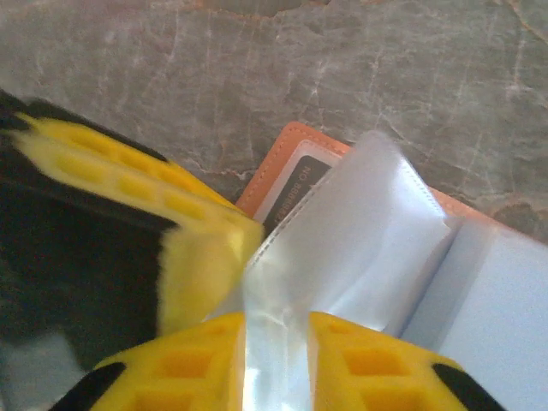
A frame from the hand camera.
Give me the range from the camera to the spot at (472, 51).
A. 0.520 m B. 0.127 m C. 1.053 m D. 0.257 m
B.
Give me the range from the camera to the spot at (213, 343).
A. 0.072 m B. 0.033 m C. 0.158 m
A.
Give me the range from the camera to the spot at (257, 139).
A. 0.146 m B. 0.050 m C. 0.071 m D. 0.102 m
A.
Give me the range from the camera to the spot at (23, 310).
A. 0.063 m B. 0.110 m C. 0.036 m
A.
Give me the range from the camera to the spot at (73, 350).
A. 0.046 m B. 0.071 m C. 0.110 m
B.
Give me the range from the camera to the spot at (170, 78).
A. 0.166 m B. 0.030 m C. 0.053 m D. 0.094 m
A.
